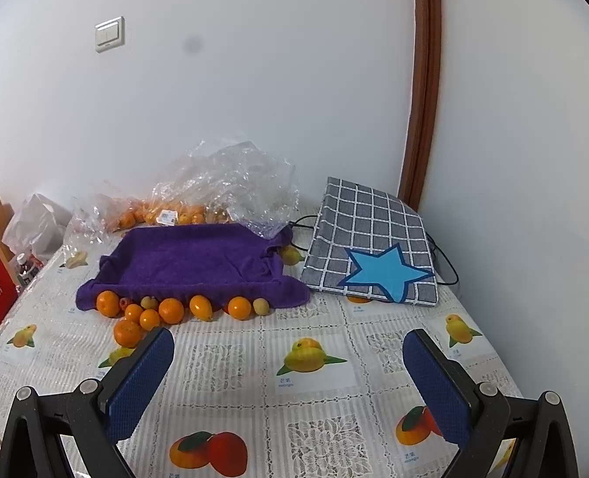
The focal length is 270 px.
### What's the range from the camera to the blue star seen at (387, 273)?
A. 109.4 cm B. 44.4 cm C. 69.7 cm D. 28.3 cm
B

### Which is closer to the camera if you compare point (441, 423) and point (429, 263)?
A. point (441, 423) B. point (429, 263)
A

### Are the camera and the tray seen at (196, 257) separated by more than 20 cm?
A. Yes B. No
A

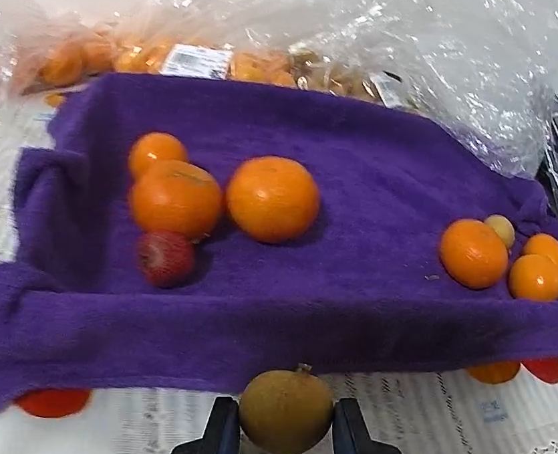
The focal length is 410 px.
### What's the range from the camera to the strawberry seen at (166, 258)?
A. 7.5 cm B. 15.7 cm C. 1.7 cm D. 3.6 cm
B

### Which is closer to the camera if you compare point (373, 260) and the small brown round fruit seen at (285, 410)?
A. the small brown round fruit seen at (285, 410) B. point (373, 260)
A

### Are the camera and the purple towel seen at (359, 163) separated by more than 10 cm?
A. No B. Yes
B

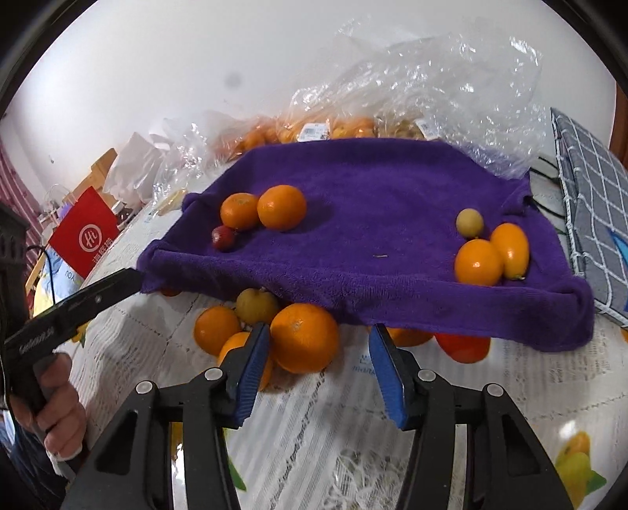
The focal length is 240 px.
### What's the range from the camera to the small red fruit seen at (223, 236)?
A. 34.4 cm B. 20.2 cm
B

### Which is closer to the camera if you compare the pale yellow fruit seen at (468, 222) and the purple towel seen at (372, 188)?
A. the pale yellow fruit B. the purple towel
A

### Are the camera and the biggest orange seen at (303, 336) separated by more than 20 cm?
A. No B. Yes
A

